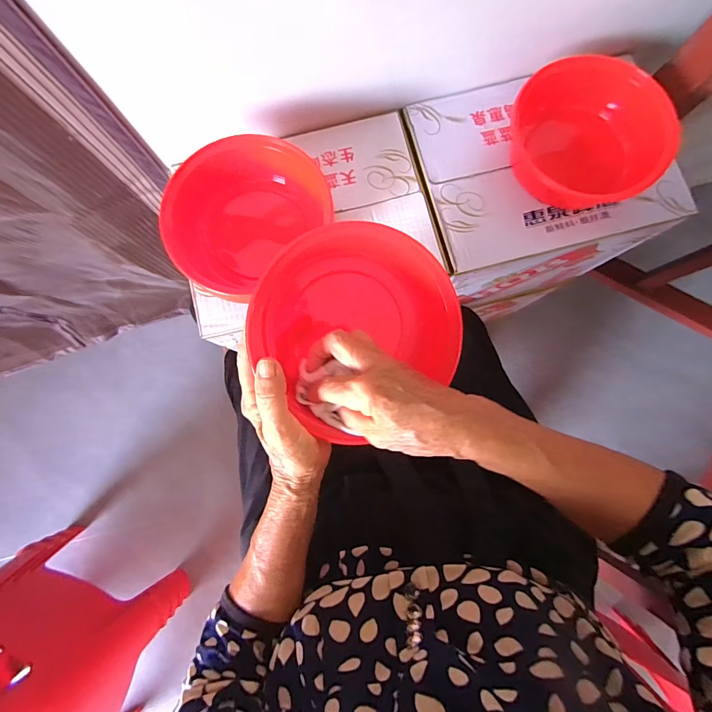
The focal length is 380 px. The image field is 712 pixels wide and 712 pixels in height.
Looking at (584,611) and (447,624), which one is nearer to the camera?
(447,624)

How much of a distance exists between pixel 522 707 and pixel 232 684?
0.204 metres

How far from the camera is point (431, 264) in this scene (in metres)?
0.302

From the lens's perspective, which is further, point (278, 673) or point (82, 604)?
point (82, 604)

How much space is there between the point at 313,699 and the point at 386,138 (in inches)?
20.91

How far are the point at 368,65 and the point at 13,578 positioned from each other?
1.088 meters

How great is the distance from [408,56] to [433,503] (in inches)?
20.10

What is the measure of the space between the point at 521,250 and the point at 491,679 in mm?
390

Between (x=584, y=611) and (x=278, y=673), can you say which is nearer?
(x=278, y=673)

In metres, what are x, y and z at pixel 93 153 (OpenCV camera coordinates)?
(-0.293, -0.227, 0.401)

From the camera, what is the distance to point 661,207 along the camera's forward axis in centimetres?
44.6

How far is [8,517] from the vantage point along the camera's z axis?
3.307 ft

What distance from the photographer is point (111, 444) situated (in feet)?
3.338

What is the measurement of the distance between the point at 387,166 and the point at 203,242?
0.238 m

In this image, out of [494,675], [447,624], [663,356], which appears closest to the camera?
[494,675]

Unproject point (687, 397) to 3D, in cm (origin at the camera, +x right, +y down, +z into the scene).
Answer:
(81.2, 9.6, 96.5)

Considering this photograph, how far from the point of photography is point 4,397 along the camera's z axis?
1033mm

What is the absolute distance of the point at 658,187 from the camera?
44.8 centimetres

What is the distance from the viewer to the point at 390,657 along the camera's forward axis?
0.262m

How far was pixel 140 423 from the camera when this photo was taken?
1.010 metres

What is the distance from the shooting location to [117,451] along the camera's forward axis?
1.015 metres

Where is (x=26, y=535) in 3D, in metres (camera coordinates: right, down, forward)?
(-0.870, 0.467, 1.006)

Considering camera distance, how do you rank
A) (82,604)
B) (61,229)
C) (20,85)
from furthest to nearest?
(82,604), (61,229), (20,85)
